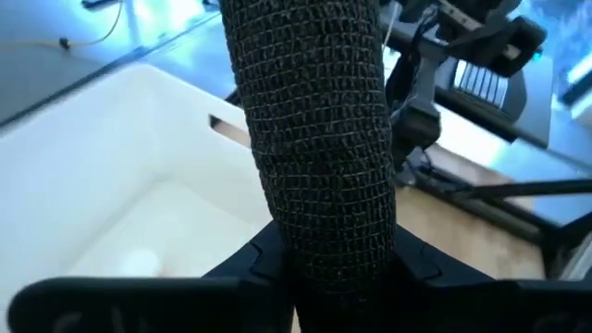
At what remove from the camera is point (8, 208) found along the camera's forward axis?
0.280 meters

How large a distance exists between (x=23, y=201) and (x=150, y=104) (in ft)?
0.558

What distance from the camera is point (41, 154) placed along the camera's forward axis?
286 mm

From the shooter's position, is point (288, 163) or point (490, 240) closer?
point (288, 163)

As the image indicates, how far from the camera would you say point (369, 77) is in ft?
0.225

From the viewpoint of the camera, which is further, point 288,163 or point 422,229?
point 422,229

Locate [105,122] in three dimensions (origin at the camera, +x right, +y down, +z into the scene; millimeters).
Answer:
(-219, -53, 337)

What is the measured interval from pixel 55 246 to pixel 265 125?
1.333 feet

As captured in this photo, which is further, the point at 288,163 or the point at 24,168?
the point at 24,168

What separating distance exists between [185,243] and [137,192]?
0.104 meters

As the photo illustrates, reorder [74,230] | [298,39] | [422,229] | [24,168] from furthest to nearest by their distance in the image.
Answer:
[422,229], [74,230], [24,168], [298,39]

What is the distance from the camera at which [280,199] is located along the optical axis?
73 millimetres

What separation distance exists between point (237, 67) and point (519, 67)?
428mm

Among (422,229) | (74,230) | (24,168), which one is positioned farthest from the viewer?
(422,229)

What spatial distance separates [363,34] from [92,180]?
1.280 ft

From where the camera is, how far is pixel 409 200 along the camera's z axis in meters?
0.604

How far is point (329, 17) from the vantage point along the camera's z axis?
64mm

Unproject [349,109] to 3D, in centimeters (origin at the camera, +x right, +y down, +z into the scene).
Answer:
(1.1, -1.3, 6.7)

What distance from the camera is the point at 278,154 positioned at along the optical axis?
0.071 metres

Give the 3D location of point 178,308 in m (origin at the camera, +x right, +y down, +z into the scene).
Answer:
(-0.014, 0.017, 0.035)

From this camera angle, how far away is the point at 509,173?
67.9 cm

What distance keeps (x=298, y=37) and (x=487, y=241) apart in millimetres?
657

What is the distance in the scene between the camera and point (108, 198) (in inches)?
15.47
